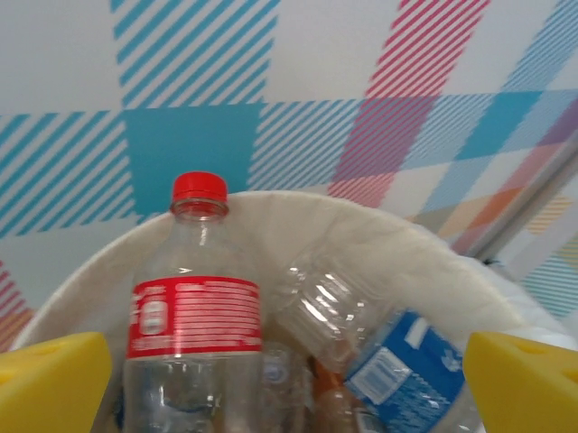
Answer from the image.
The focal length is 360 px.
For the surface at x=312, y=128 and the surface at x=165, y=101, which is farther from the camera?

surface at x=312, y=128

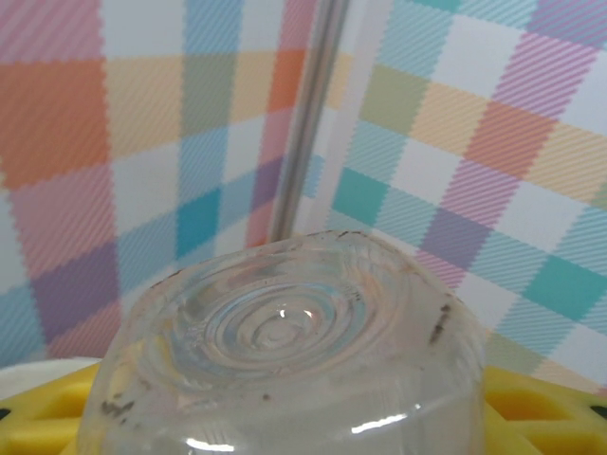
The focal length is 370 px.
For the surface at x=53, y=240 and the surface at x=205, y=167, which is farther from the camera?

surface at x=205, y=167

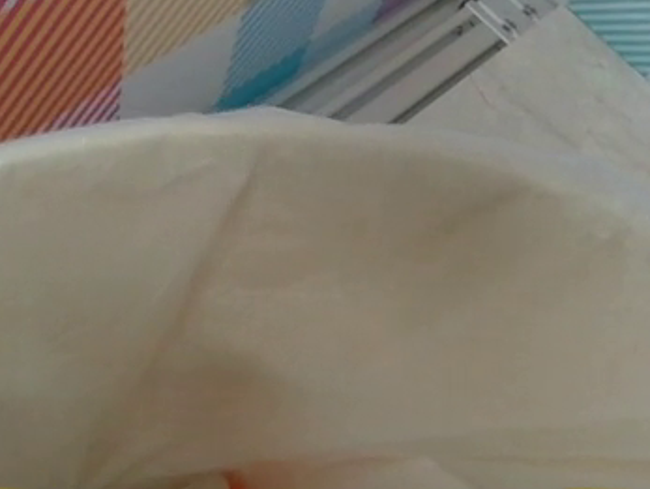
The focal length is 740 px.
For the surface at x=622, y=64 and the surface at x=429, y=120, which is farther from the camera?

surface at x=622, y=64

